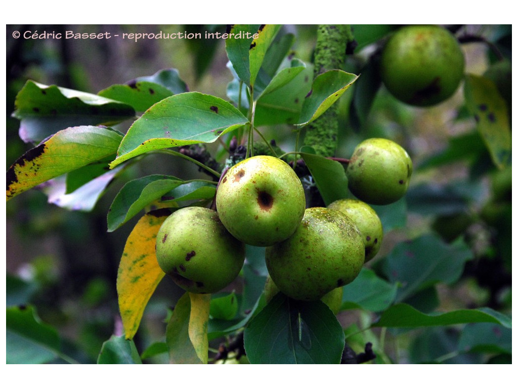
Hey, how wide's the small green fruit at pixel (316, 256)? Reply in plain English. Approximately 40 millimeters.
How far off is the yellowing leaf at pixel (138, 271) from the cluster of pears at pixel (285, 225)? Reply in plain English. My estimate is 79 millimeters.
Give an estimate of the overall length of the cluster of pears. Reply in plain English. Somewhere around 102 millimeters.
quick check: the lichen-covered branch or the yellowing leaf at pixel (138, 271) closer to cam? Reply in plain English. the yellowing leaf
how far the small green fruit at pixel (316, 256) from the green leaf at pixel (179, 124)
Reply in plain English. About 76 millimeters.
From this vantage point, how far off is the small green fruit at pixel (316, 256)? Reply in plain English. Somewhere near 293 millimeters.
